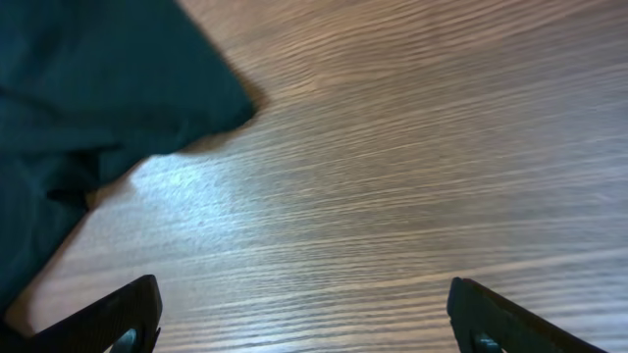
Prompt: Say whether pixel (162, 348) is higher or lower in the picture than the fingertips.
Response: Pixel (162, 348) is lower in the picture.

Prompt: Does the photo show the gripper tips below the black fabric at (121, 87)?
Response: Yes.

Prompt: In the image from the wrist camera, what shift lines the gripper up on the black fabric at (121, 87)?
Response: That's 147 mm to the left and 32 mm up.

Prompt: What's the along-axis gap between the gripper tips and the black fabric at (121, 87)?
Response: Still 175 mm.

